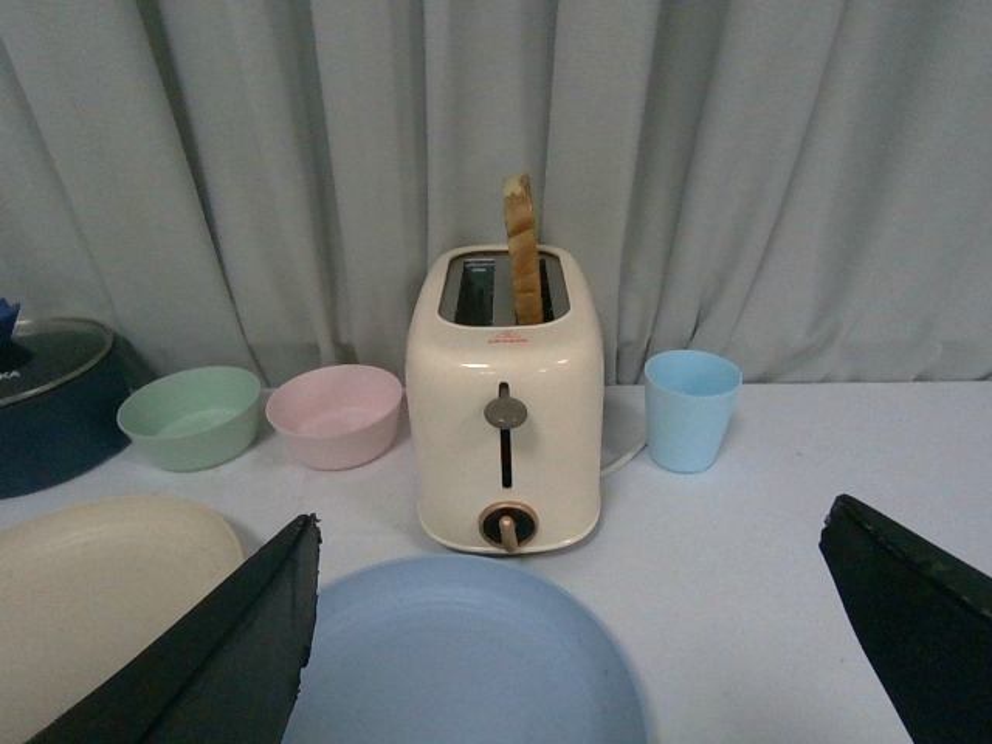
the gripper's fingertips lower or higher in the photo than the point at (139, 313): lower
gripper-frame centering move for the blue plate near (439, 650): left: 1.7 inches, then down: 9.9 inches
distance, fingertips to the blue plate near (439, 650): 11.8 inches
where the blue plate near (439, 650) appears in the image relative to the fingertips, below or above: below
